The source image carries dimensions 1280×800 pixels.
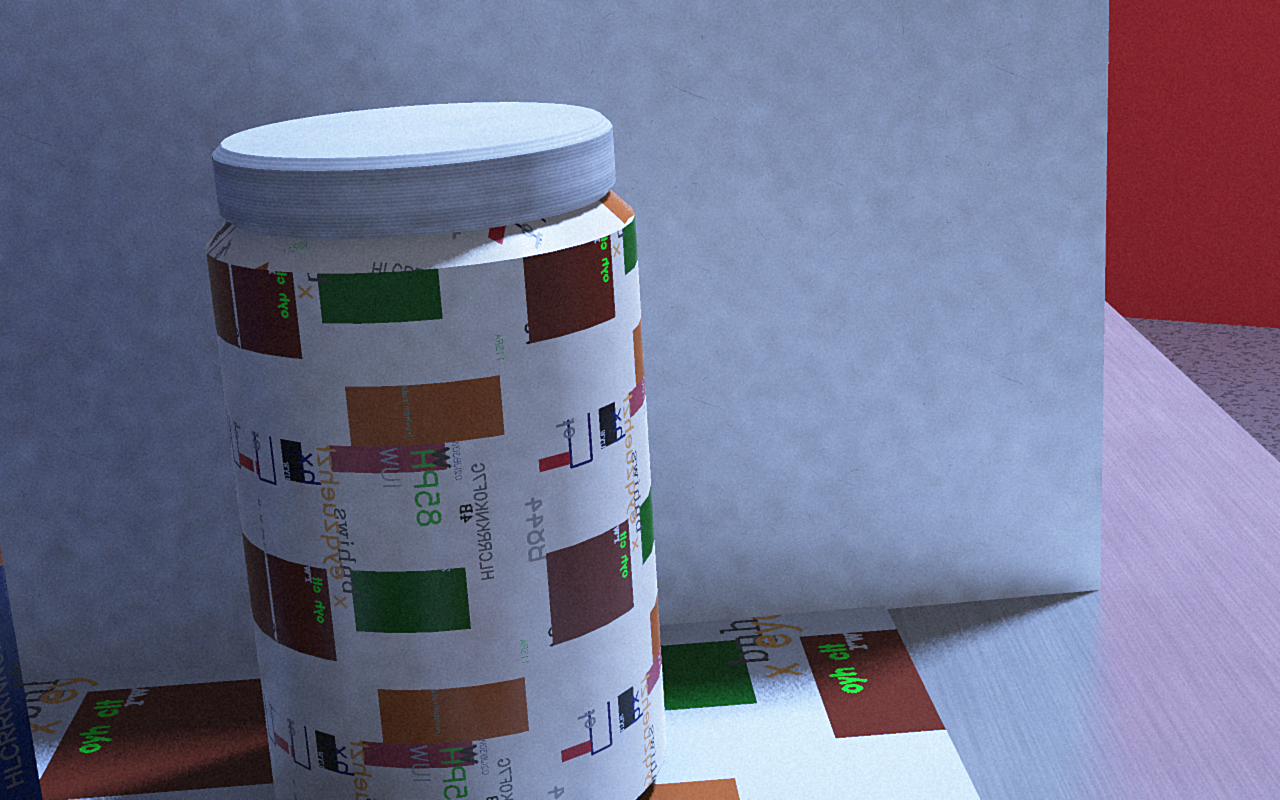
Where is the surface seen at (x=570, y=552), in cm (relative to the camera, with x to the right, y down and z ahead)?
(-1.3, 2.9, 34.8)

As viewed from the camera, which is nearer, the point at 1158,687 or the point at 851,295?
the point at 1158,687

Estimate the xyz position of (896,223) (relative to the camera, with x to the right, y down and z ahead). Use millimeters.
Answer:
(64, -44, 451)

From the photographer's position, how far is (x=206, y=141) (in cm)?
43.0

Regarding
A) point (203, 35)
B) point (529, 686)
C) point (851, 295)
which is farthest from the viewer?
point (851, 295)

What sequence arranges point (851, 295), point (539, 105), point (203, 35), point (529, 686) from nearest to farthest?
point (529, 686), point (539, 105), point (203, 35), point (851, 295)

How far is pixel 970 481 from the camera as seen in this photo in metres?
0.471

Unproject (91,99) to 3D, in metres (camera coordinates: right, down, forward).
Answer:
(-0.129, -0.071, 0.425)

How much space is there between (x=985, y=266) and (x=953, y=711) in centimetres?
11.3

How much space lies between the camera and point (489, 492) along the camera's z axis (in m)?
0.336

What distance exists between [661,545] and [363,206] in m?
0.172

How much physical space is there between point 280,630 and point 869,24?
203mm

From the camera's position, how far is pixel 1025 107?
1.461ft

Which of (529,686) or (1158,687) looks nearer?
(529,686)

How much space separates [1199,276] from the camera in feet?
10.654

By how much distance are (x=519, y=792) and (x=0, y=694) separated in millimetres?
103

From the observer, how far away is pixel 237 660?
18.37 inches

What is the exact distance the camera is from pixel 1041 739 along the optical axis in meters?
0.404

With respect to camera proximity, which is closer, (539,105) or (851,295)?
(539,105)

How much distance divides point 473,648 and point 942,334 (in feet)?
0.563

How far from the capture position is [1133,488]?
21.97 inches

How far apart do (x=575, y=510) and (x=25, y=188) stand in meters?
0.173

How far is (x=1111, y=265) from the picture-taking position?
332.5cm
